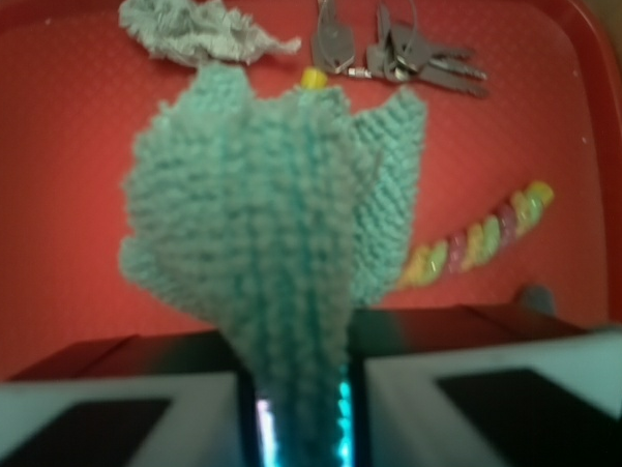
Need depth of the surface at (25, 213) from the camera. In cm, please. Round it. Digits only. 17
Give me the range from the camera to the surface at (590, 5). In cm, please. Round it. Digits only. 19
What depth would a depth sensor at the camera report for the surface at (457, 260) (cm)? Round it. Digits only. 17
